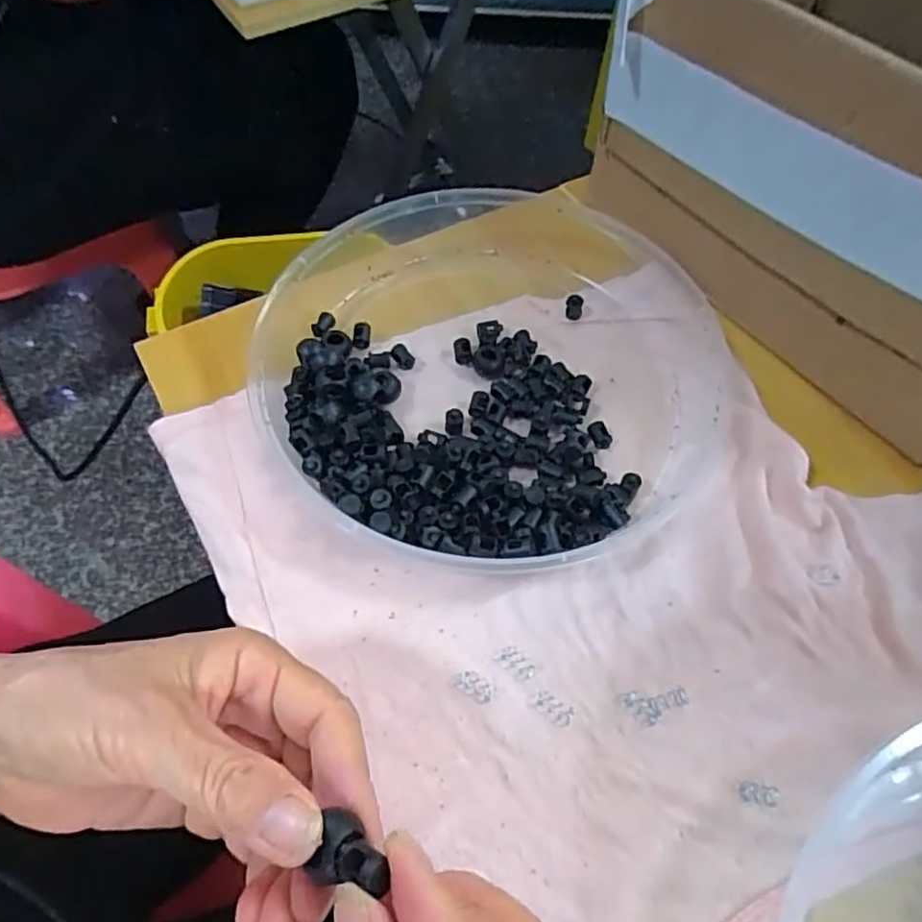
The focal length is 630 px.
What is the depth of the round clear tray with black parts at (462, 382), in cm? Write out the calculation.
Edge pixels: (251, 376), (730, 376)
Physical span: about 25.9 cm
Span in the image = 730 - 251 = 479 px
Depth = focal length * physical span / span in the image = 630 * 25.9 / 479 = 34.1 cm
